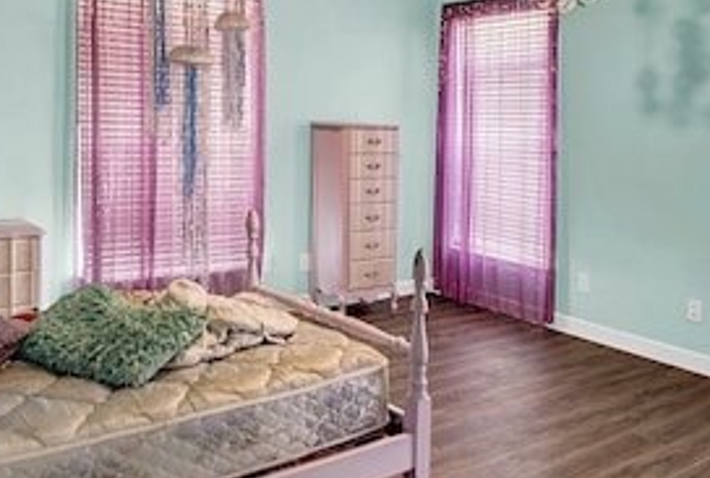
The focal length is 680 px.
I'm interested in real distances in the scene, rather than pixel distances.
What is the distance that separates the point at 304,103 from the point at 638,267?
2260mm

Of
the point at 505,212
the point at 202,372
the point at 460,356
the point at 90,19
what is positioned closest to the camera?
the point at 202,372

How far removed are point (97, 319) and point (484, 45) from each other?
3.62 meters

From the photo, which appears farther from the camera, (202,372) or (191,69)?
(191,69)

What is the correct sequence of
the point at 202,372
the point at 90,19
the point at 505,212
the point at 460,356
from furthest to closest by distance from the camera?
the point at 505,212
the point at 460,356
the point at 90,19
the point at 202,372

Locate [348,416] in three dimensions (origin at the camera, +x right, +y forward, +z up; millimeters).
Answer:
(-44, 2362, -558)

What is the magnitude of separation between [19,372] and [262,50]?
8.95 feet

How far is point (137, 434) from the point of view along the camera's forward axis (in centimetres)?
187

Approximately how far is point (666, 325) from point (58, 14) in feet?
12.6

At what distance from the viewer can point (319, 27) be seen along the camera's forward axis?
451cm

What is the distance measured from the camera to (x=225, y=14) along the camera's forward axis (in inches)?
144

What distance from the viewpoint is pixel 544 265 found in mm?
4779

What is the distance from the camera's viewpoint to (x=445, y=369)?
3.95 metres

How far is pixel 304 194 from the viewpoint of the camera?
4679 mm

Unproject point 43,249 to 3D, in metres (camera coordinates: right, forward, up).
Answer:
(-1.71, 3.55, -0.05)

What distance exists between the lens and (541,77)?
15.1 ft

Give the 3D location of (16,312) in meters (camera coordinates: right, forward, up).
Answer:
(-1.65, 3.18, -0.35)

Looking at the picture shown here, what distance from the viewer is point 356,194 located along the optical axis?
14.8 feet

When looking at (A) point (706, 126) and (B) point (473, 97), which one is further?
(B) point (473, 97)

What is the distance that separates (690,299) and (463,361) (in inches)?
50.9

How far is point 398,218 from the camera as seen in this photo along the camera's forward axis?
5251mm

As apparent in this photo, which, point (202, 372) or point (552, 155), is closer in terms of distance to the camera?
point (202, 372)

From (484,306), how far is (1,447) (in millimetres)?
3943
